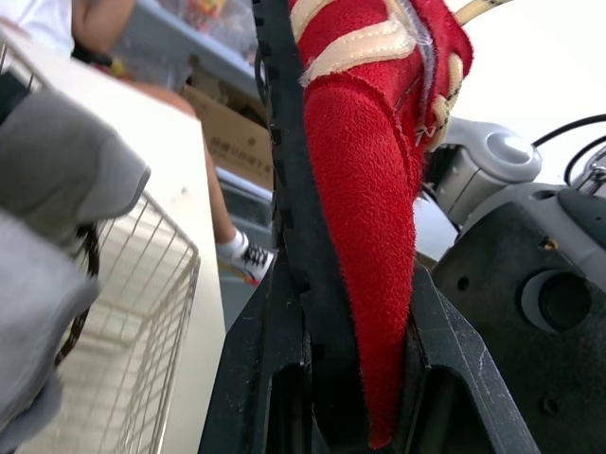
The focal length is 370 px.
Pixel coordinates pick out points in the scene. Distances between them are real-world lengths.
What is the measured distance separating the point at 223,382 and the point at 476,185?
10.32 inches

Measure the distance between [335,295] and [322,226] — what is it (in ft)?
0.047

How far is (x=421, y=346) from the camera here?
6.0cm

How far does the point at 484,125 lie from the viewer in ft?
0.935

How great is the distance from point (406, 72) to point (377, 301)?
0.048 m

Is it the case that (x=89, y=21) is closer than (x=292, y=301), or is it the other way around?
(x=292, y=301)

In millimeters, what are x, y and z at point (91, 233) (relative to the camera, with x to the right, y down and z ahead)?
(-94, 3, 164)

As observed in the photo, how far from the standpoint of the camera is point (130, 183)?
0.159 m

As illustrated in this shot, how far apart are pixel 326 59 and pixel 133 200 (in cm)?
12.1

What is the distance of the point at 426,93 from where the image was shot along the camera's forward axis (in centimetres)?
8.3

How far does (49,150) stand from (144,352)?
219 millimetres

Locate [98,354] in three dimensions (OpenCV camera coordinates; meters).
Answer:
(-0.158, 0.098, 0.284)

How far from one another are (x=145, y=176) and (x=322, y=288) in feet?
0.424

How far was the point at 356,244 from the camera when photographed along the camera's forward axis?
63mm

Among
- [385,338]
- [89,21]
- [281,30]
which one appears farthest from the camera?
[89,21]

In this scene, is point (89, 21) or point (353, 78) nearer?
point (353, 78)

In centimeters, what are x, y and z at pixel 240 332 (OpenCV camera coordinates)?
(-1.1, 1.9, 6.6)

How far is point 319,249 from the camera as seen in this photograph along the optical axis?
0.238 ft

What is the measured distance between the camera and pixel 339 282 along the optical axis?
0.227ft

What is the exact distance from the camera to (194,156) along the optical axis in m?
0.607

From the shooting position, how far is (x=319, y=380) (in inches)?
2.61

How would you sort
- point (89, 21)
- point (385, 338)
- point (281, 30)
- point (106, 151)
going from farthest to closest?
point (89, 21) > point (106, 151) > point (281, 30) > point (385, 338)
